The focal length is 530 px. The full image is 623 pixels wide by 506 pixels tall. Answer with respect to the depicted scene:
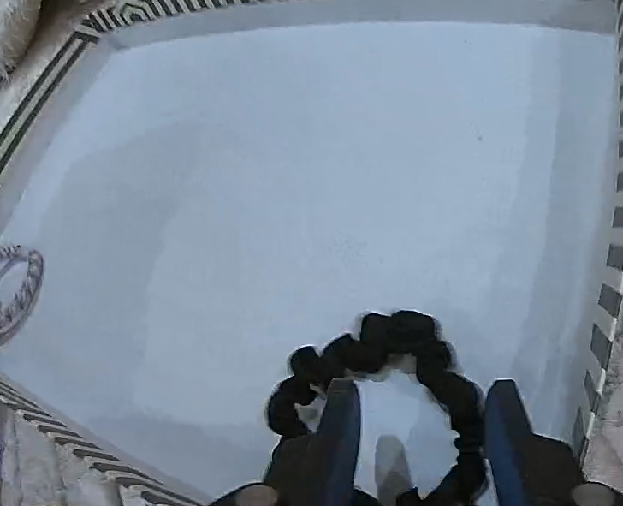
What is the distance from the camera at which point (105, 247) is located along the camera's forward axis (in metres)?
0.24

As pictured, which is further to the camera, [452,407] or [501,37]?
[501,37]

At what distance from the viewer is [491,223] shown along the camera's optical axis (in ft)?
0.55

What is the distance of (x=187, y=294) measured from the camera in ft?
0.67

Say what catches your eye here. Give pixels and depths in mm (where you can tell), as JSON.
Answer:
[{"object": "black scrunchie", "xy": [410, 329], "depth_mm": 148}, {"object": "lilac braided bracelet", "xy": [12, 286]}]

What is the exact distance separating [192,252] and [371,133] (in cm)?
8.7

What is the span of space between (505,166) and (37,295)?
0.23 metres

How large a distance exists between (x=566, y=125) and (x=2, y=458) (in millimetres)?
288

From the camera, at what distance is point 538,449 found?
8.6 centimetres

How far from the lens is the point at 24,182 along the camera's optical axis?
0.30m

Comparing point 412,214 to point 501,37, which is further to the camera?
point 501,37

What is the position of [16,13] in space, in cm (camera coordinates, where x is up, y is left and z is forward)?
(20.5, 26.9, 37.8)

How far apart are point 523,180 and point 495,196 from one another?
0.039ft

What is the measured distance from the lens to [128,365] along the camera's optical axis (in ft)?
0.66

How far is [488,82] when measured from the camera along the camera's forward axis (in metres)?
0.20

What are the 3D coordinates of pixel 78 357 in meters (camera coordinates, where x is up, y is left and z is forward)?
(-0.044, 0.105, 0.215)

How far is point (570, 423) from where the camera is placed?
0.407ft

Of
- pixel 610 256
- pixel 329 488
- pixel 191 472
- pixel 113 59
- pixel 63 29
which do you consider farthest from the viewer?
pixel 63 29
